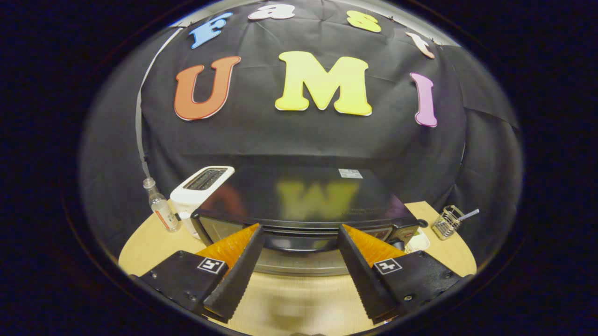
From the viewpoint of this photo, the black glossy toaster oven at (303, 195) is 22.5 cm away.
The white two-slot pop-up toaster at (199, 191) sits 26.8 cm from the camera.
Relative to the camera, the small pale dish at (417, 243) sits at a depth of 27.6 cm.
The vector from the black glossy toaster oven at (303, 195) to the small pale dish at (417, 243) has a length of 38.1 cm.
